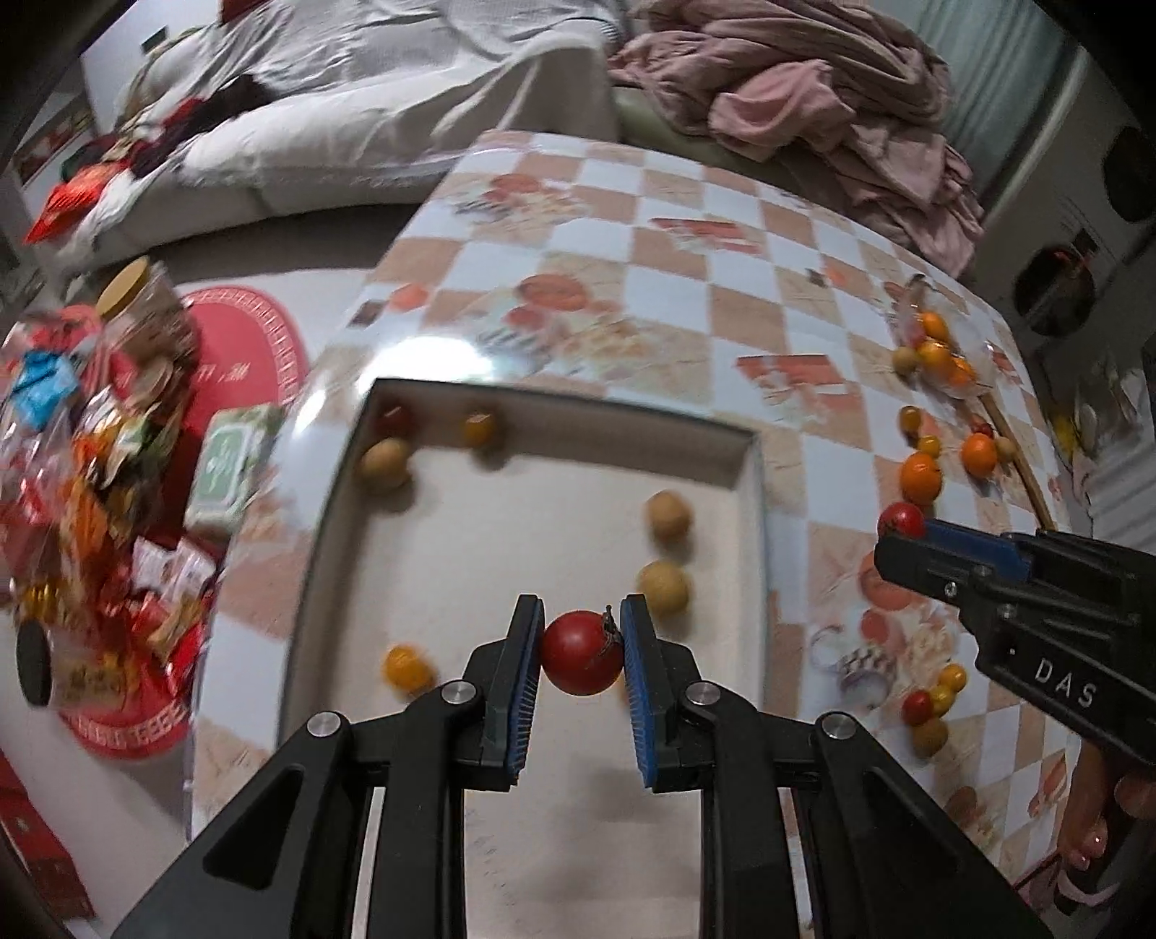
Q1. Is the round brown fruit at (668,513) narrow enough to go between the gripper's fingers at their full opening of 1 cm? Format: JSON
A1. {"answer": false}

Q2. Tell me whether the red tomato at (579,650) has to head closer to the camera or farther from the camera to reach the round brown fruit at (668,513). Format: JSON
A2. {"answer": "farther"}

